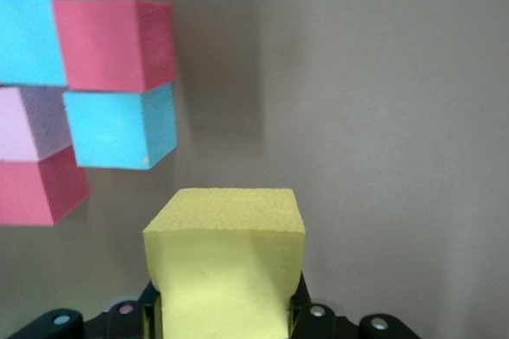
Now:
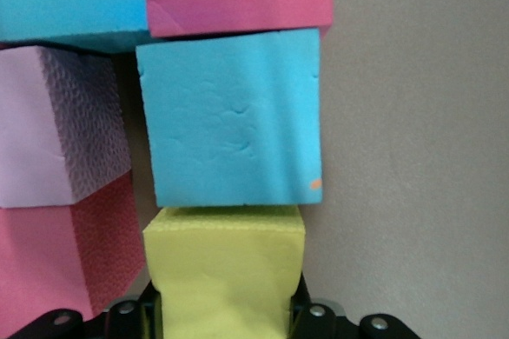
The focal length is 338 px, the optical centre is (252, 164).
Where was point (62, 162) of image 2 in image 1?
[32, 141]
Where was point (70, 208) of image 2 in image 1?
[37, 164]
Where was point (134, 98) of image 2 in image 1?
hidden
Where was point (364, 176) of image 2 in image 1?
[204, 153]
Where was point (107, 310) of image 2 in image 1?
on the gripper
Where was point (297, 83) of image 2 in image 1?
[134, 113]
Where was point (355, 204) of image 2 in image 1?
[200, 168]
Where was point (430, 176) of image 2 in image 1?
[238, 156]
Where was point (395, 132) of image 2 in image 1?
[218, 130]
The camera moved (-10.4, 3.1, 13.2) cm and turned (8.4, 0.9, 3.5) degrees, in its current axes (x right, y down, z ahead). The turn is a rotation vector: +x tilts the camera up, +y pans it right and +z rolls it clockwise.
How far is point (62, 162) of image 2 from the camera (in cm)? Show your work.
Same point in image 1: (32, 141)
Lens distortion: small
With the camera's turn undone = (32, 141) rotated by (-8.4, -0.9, -3.5) degrees = (24, 204)
Disparity in y = 204 - 162 = 42 px
Pixels from centre = 204 - 164 = 40 px
Depth = (focal length · move down - pixels from centre · move ahead) / disparity = (338 · 3.1 - 40 · 13.2) / 42 = (1047.8 - 528) / 42 = 519.8 / 42 = 12.4 cm
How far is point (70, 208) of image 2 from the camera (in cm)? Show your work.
Same point in image 1: (37, 164)
Lens distortion: small
With the camera's turn undone = (37, 164) rotated by (-8.4, -0.9, -3.5) degrees = (28, 228)
Disparity in x = 28 - 70 = -42 px
Pixels from centre = 28 - 252 = -224 px
Depth = (focal length · move right - pixels from centre · move ahead) / disparity = (338 · (-10.4) - (-224) · 13.2) / (-42) = (-3515.2 - (-2956.8)) / (-42) = -558.4 / (-42) = 13.3 cm
